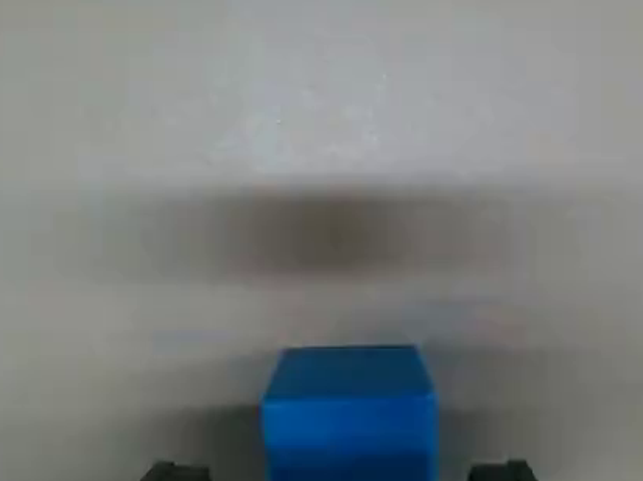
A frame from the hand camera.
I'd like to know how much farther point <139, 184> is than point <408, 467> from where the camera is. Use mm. 44
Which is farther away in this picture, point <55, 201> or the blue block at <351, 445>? point <55, 201>
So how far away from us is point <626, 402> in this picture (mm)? 205
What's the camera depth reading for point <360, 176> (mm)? 201
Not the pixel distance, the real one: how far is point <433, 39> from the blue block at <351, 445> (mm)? 128
